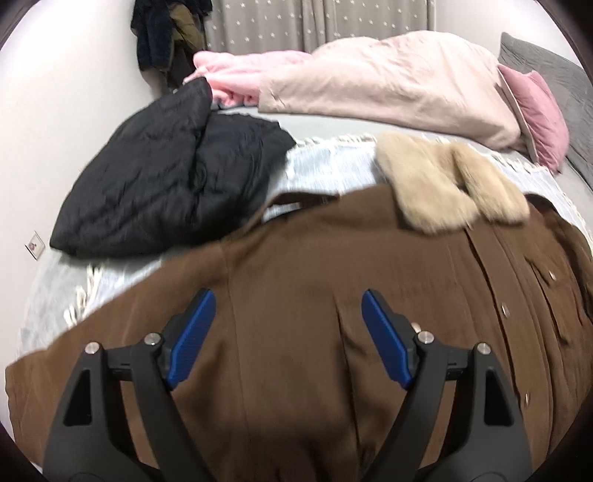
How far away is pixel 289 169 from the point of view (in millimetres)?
299

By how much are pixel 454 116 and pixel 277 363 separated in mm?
626

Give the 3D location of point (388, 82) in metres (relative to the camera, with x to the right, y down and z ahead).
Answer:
(0.246, -0.384, 0.430)

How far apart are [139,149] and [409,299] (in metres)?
0.31

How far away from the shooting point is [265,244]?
0.654 ft

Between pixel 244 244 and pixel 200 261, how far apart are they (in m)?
0.04

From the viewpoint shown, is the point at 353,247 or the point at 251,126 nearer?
the point at 353,247

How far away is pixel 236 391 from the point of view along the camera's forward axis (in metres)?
0.12

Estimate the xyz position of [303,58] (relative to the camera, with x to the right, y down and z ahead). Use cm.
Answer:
(6.0, -69.5, 68.9)

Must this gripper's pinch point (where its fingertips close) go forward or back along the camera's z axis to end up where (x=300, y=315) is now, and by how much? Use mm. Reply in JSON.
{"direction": "forward", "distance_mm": 25}

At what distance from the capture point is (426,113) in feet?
1.37

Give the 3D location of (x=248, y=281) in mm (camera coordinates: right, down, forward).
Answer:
(-31, 33, 177)

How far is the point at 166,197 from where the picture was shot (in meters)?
0.17

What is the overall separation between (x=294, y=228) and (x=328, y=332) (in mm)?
103

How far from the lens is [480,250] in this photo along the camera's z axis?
18.1cm

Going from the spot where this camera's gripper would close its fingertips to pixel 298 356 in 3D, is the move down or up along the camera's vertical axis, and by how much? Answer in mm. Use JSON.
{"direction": "down", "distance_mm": 41}

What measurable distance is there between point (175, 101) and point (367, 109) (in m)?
0.42

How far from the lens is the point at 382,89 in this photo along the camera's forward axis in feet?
1.42

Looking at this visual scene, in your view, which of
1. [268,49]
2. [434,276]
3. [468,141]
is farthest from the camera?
[268,49]

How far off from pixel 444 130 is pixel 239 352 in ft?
1.99

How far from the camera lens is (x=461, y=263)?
17.5 centimetres

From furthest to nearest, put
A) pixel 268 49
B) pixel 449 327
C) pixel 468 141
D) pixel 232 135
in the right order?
pixel 268 49 > pixel 468 141 > pixel 232 135 > pixel 449 327

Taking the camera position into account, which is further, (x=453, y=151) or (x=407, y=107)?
(x=407, y=107)

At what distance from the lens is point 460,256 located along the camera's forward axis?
18.0 cm

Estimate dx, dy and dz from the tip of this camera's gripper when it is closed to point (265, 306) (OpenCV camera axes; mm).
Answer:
(-16, 15, 31)

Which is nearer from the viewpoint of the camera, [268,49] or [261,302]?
[261,302]

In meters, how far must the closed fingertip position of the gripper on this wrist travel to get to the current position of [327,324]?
0.04
